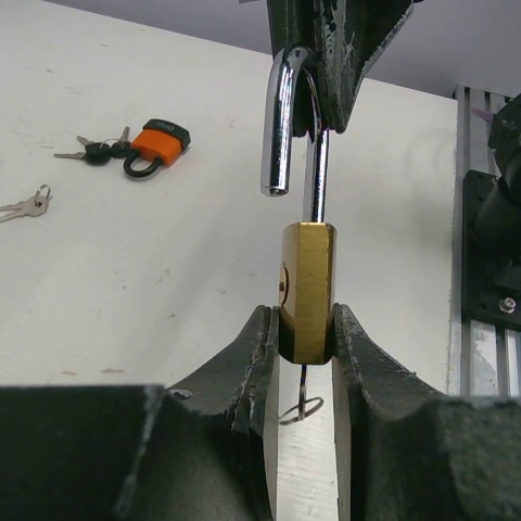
How wide should I open the fingers to get around the small orange padlock?
(A) 4.4 centimetres (B) 1.4 centimetres (C) 7.6 centimetres (D) 2.5 centimetres
=> A
